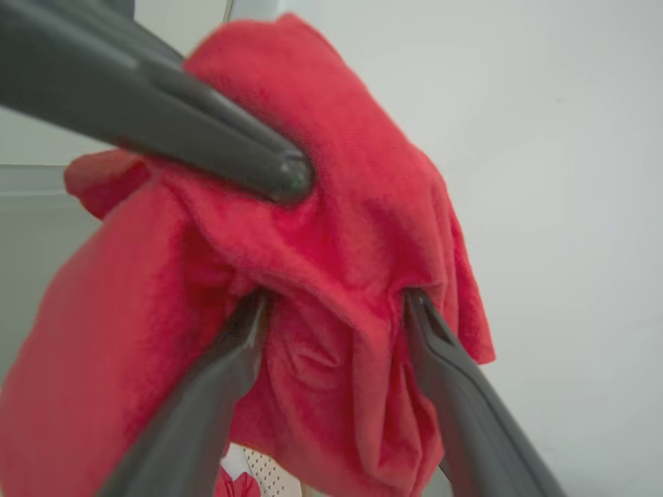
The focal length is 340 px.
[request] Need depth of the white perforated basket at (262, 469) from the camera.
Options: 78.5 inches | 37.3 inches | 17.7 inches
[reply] 17.7 inches
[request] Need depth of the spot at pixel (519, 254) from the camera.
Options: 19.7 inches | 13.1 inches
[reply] 19.7 inches
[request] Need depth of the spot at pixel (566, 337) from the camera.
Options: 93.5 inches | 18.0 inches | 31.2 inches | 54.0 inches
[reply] 18.0 inches
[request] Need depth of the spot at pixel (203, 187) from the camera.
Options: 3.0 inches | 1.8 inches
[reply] 3.0 inches
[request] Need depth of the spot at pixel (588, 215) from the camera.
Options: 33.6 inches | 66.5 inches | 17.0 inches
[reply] 17.0 inches
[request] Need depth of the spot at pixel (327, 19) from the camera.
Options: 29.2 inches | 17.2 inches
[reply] 29.2 inches
